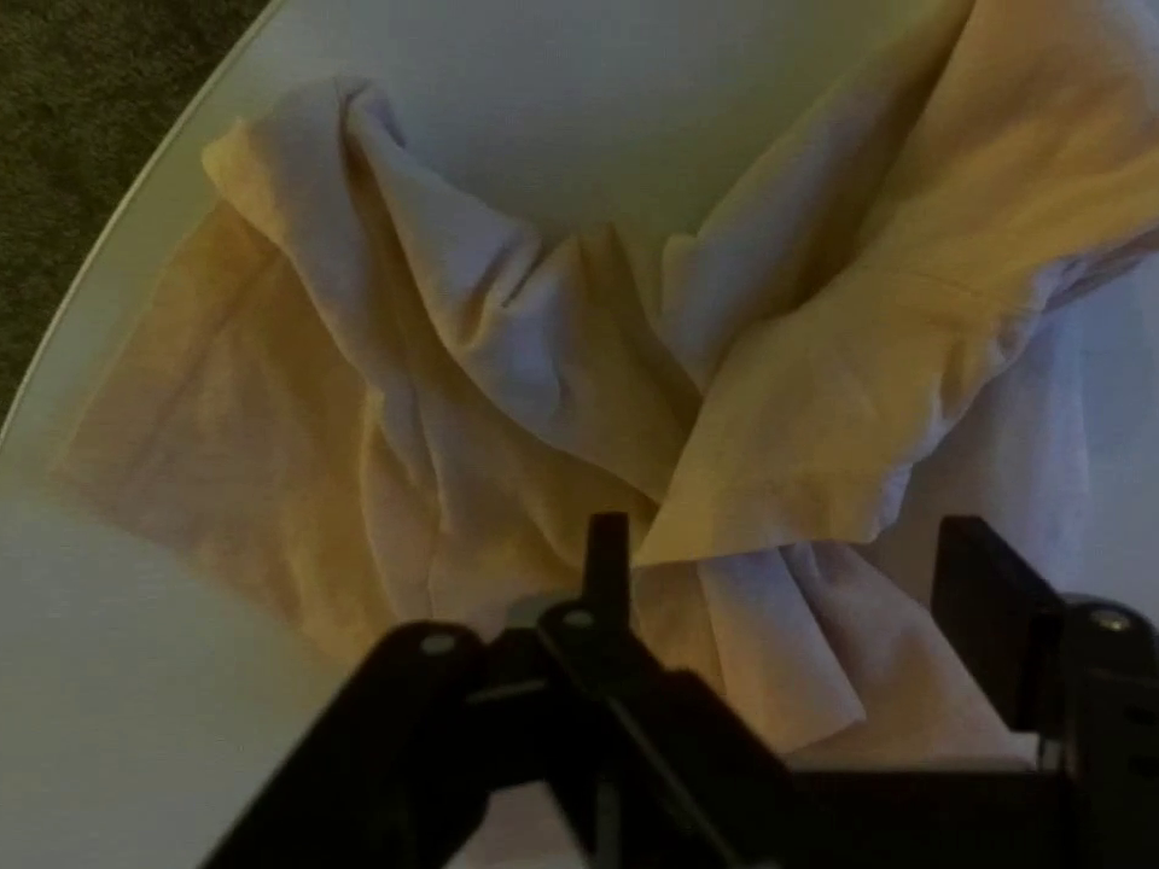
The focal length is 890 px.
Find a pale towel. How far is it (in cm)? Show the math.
Location: (413, 381)
Edge pixels: (211, 214), (1079, 407)
Apparent size = √((1079 − 211)² + (407 − 214)²) = 889 px
Actual size ≈ 24.9 cm
Depth = focal length × actual size ÷ apparent size = 890 × 24.9 ÷ 889 = 24.9 cm
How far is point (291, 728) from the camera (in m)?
0.355
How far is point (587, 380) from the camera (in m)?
0.246
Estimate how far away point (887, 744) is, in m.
0.315
